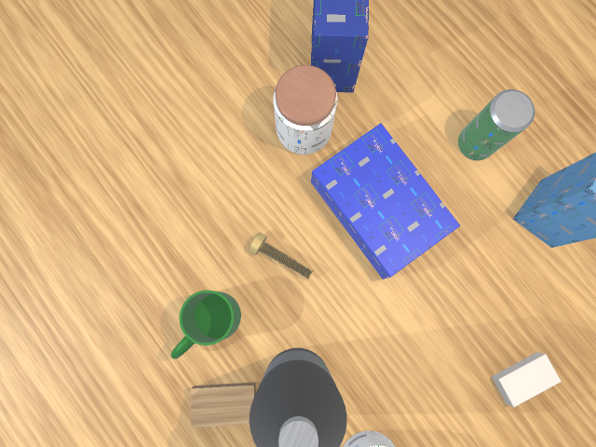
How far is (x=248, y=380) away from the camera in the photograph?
27.74 inches

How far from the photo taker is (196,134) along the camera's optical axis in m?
0.756

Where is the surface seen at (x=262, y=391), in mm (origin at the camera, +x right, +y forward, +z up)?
(-32, 472, -150)

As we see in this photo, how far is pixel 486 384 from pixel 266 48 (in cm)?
56.1

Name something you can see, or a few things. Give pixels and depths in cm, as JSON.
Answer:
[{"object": "block", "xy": [526, 379], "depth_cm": 68.0}]

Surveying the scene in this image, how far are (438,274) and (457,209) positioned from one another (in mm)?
96

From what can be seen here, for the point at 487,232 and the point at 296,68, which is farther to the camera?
the point at 487,232

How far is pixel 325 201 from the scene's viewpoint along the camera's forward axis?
29.07 inches

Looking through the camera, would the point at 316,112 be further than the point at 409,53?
No

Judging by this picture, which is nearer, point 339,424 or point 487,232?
point 339,424

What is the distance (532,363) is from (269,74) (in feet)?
1.749

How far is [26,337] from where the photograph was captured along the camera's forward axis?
712 mm

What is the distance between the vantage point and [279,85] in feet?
2.065

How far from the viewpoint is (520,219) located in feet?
2.370

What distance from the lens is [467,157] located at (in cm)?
74.7

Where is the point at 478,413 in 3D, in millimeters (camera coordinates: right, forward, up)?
(239, 700, -251)

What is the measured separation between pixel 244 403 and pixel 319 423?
269 mm

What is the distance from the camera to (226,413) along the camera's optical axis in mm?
672
